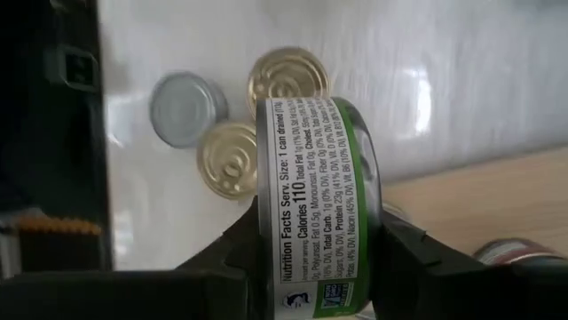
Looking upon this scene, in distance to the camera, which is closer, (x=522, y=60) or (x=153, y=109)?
(x=522, y=60)

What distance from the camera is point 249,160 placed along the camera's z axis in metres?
0.299

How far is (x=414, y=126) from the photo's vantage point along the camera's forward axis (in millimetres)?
305

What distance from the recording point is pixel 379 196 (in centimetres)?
8.2

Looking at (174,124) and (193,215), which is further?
(193,215)

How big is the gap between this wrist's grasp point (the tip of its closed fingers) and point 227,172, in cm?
20.9

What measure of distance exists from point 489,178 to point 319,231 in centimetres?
24.2

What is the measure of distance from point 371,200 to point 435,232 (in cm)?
22.2

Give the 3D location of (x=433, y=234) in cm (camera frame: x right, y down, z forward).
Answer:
(13.5, 6.7, 26.4)

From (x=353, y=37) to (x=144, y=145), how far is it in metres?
0.296

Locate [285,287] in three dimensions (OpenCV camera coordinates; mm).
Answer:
(-1, 34, 78)

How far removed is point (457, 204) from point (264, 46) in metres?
0.262

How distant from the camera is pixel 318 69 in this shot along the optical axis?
0.280m

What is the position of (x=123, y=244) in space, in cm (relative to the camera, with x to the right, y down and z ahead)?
(-23.4, 11.8, 40.6)

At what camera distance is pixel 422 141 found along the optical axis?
30.5 cm

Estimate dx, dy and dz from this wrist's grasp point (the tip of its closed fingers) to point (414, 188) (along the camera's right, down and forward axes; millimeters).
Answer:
(107, 6, 156)

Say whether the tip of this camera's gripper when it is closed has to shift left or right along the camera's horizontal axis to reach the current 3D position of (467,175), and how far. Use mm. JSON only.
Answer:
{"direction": "right", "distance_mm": 150}

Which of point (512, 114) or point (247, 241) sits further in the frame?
point (512, 114)

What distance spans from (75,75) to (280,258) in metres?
0.405

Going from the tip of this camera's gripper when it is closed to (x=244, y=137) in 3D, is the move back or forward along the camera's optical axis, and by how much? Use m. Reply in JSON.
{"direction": "forward", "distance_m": 0.190}

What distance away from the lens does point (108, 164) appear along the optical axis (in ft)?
1.311

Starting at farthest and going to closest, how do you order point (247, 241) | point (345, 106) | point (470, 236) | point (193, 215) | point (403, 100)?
1. point (193, 215)
2. point (403, 100)
3. point (470, 236)
4. point (345, 106)
5. point (247, 241)

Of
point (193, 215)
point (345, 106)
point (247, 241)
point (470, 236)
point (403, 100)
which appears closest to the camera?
point (247, 241)

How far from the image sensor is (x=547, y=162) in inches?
9.42

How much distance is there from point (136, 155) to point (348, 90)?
290mm

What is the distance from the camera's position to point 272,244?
0.076 metres

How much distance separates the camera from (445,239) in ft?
0.859
